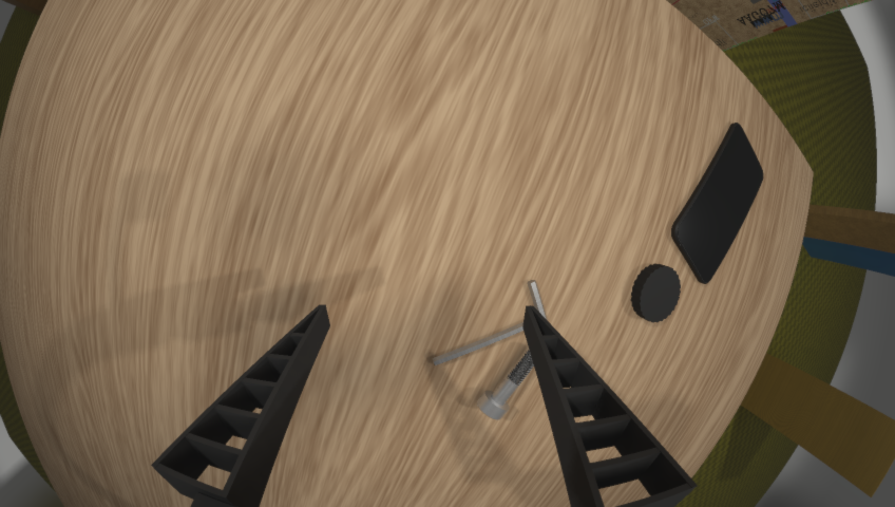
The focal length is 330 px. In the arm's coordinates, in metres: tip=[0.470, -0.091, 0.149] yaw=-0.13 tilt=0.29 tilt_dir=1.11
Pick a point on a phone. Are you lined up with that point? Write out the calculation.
Phone: pixel (718, 205)
Going straight down, the gripper lands at: (420, 278)
Gap right in the picture: about 0.263 m
Gap up in the picture: about 0.059 m
Picture right, in the arm's axes = (cos(yaw), sin(yaw)) = (cos(-0.13), sin(-0.13)) = (0.992, -0.130)
Picture up, in the arm's axes = (-sin(yaw), cos(yaw)) = (0.130, 0.992)
Move = gap right * picture right + gap up * picture up = 0.263 * (0.992, -0.130) + 0.059 * (0.130, 0.992) = (0.269, 0.024) m
Goal = tip + move = (0.470, -0.091) + (0.269, 0.024) = (0.739, -0.067) m
Length of the move = sqrt(0.269^2 + 0.024^2) = 0.270 m
Lined up (within 0.02 m)? 0.270 >= 0.02, so no
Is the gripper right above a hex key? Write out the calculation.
Hex key: pixel (496, 336)
Going straight down, the gripper lands at: (420, 278)
Gap right in the picture: about 0.051 m
Gap up in the picture: about -0.041 m
Picture right, in the arm's axes = (cos(yaw), sin(yaw)) = (cos(-0.13), sin(-0.13)) = (0.992, -0.130)
Picture up, in the arm's axes = (-sin(yaw), cos(yaw)) = (0.130, 0.992)
Move = gap right * picture right + gap up * picture up = 0.051 * (0.992, -0.130) + (-0.041) * (0.130, 0.992) = (0.045, -0.047) m
Goal = tip + move = (0.470, -0.091) + (0.045, -0.047) = (0.515, -0.138) m
Length of the move = sqrt(0.045^2 + (-0.047)^2) = 0.065 m
Lined up (within 0.02 m)? 0.065 >= 0.02, so no
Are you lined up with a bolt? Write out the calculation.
Bolt: pixel (507, 388)
Going straight down, the gripper lands at: (420, 278)
Gap right in the picture: about 0.059 m
Gap up in the picture: about -0.078 m
Picture right, in the arm's axes = (cos(yaw), sin(yaw)) = (cos(-0.13), sin(-0.13)) = (0.992, -0.130)
Picture up, in the arm's axes = (-sin(yaw), cos(yaw)) = (0.130, 0.992)
Move = gap right * picture right + gap up * picture up = 0.059 * (0.992, -0.130) + (-0.078) * (0.130, 0.992) = (0.048, -0.085) m
Goal = tip + move = (0.470, -0.091) + (0.048, -0.085) = (0.518, -0.176) m
Length of the move = sqrt(0.048^2 + (-0.085)^2) = 0.098 m
Lined up (within 0.02 m)? 0.098 >= 0.02, so no
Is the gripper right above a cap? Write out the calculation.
Cap: pixel (655, 293)
Going straight down, the gripper lands at: (420, 278)
Gap right in the picture: about 0.183 m
Gap up in the picture: about -0.015 m
Picture right, in the arm's axes = (cos(yaw), sin(yaw)) = (cos(-0.13), sin(-0.13)) = (0.992, -0.130)
Picture up, in the arm's axes = (-sin(yaw), cos(yaw)) = (0.130, 0.992)
Move = gap right * picture right + gap up * picture up = 0.183 * (0.992, -0.130) + (-0.015) * (0.130, 0.992) = (0.180, -0.039) m
Goal = tip + move = (0.470, -0.091) + (0.180, -0.039) = (0.650, -0.130) m
Length of the move = sqrt(0.180^2 + (-0.039)^2) = 0.184 m
Lined up (within 0.02 m)? 0.184 >= 0.02, so no
